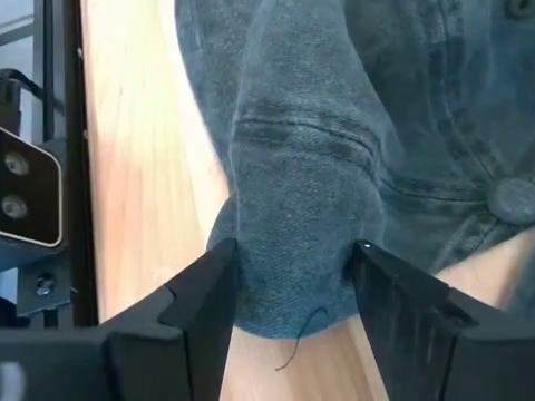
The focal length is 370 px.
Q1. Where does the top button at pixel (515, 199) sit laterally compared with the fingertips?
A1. 8.0 cm to the right.

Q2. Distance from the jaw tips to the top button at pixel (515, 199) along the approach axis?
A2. 2.7 cm.

